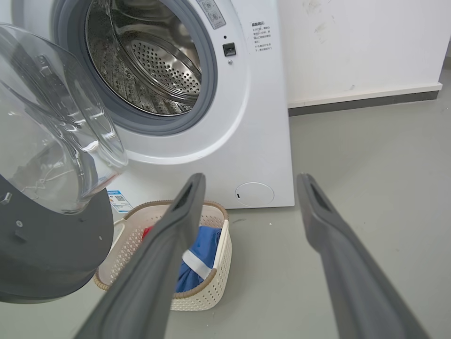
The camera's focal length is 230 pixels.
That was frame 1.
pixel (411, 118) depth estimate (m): 0.876
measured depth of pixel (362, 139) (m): 0.862
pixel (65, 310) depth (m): 0.649
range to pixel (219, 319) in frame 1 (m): 0.533
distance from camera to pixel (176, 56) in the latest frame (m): 0.824
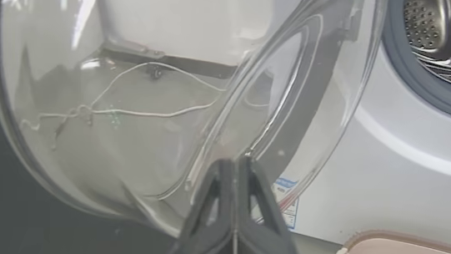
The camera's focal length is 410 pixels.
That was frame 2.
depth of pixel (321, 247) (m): 0.727
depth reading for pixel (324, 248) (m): 0.726
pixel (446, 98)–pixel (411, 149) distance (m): 0.087
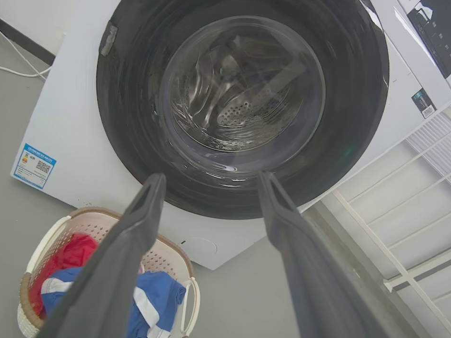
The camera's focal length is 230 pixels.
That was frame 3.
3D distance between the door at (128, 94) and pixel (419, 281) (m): 2.025
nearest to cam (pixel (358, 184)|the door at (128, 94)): door at (128, 94)
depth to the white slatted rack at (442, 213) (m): 1.431
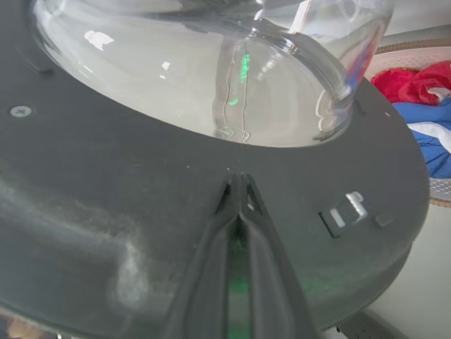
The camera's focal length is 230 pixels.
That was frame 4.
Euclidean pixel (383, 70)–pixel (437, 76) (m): 0.103
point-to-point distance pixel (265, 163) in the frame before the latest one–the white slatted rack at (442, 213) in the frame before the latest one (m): 1.582
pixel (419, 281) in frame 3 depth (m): 1.520
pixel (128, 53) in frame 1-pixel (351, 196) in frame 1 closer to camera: pixel (351, 196) in frame 1
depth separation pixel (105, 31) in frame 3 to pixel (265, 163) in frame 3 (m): 0.197
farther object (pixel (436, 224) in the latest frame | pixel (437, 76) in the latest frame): pixel (436, 224) in the latest frame
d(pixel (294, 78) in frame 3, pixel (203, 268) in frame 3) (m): 0.631
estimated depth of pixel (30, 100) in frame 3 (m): 0.733
